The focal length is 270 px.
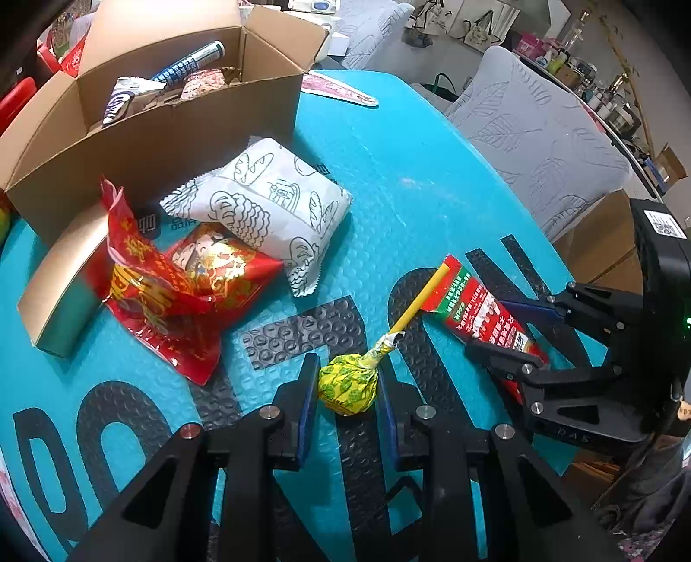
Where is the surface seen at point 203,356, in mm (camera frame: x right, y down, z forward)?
(-74, 33, 123)

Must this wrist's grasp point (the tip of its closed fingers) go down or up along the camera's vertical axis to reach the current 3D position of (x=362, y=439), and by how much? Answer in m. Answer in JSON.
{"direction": "down", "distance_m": 0.046}

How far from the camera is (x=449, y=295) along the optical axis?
0.167 m

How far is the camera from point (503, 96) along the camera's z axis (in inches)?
15.79

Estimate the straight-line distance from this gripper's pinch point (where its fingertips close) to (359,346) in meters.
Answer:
0.026

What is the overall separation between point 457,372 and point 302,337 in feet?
0.340

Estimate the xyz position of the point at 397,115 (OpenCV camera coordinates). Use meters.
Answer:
(0.071, -0.232, 0.287)

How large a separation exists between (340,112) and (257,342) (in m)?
0.277

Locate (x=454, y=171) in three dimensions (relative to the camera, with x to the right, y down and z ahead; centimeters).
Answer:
(12.5, -13.7, 26.0)

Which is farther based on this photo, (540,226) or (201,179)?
(540,226)

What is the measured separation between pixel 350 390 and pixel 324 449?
0.169 feet

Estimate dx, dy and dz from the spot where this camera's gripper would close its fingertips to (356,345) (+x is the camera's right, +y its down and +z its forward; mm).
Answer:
(7, -4, 24)

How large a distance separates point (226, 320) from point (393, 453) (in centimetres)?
10.5

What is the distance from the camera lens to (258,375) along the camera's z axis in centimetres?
13.3

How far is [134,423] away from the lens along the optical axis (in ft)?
0.332

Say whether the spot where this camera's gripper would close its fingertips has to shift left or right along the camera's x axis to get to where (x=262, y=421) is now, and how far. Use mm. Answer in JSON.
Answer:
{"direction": "left", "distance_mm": 25}

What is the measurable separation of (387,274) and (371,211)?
0.057 metres

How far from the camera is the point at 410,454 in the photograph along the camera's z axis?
0.064 metres

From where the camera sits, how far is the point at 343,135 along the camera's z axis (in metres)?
0.244

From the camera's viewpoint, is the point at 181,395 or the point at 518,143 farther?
the point at 518,143

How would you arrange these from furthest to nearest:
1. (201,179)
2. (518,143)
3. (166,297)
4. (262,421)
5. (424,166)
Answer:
(518,143)
(424,166)
(201,179)
(166,297)
(262,421)

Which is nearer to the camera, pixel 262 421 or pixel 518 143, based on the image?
pixel 262 421

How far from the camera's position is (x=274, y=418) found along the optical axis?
7.5cm

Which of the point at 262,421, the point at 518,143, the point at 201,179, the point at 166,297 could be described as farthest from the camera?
the point at 518,143

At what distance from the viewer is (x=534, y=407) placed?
101 mm

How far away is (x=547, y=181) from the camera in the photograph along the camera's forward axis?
404 mm

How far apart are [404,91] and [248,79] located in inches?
9.41
